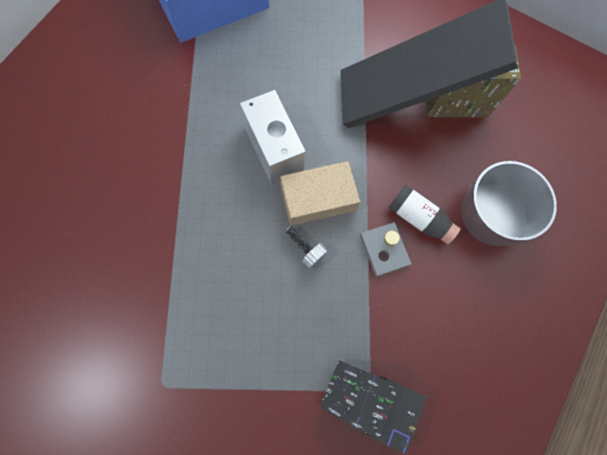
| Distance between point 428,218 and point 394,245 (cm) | 6 |
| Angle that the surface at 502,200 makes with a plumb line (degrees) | 90 |
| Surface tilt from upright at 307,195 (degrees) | 90 |
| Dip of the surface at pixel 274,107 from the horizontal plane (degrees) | 0 |
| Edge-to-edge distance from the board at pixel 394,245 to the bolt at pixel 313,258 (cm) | 6 |
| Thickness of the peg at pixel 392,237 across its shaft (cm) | 2 |
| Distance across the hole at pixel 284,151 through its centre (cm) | 1 |
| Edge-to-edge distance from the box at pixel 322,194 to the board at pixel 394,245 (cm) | 4 |
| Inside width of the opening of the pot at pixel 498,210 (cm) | 11 |
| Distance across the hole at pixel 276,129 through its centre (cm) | 3 |
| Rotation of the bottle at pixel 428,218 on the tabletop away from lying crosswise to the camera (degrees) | 37 |
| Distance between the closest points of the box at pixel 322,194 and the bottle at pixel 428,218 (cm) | 5 |
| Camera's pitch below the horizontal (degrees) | 74 |
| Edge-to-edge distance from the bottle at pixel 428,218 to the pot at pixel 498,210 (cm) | 2 |
